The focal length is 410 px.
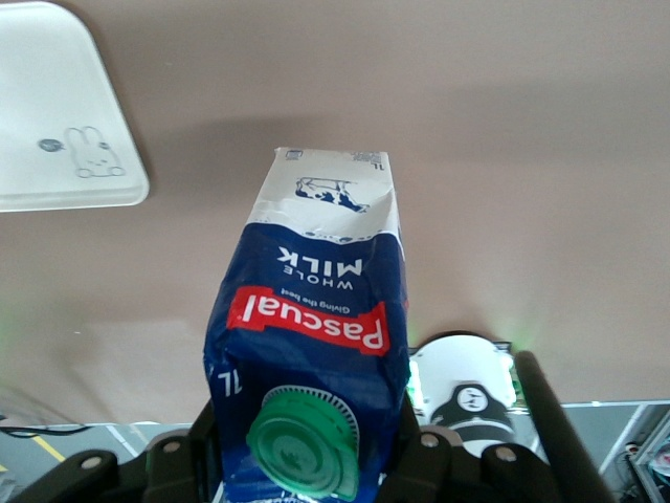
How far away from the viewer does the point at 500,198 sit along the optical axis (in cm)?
50.1

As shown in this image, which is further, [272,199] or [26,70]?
[26,70]

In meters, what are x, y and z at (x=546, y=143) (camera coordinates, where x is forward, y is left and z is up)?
(0.454, -0.237, 0.124)

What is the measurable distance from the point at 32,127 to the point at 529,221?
60.5 centimetres

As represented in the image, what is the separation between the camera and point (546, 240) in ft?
1.771

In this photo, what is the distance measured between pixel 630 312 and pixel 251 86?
639 mm

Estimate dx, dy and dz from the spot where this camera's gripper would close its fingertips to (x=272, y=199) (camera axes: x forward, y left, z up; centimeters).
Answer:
(3.6, 2.1, 8.6)

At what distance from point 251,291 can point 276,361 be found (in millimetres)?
29

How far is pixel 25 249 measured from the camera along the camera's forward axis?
1.888ft

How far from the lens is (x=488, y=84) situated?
417 mm

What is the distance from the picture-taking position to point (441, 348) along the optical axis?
654 mm

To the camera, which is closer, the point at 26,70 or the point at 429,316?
the point at 26,70

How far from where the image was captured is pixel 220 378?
0.122 m

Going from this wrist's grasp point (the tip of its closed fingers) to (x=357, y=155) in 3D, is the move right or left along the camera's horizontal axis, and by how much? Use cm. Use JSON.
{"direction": "right", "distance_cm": 2.4}

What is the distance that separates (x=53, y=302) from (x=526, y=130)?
72.4 cm

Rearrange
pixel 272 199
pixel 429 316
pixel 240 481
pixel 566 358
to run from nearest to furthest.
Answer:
pixel 240 481 < pixel 272 199 < pixel 429 316 < pixel 566 358

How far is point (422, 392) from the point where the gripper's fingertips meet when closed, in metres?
0.528

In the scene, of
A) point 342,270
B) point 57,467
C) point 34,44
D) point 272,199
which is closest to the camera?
point 57,467

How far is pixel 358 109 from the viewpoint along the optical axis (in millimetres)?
437

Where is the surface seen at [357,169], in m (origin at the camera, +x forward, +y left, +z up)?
(0.242, -0.012, 0.050)

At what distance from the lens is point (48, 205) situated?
52.1cm

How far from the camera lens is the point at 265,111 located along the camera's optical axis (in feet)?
1.450

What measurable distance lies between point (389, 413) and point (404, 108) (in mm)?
381

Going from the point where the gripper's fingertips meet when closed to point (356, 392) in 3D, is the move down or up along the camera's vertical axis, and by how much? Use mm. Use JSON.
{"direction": "up", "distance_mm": 20}

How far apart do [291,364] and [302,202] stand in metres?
0.099

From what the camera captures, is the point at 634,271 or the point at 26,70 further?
the point at 634,271

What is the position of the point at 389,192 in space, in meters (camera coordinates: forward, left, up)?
(0.219, -0.028, 0.033)
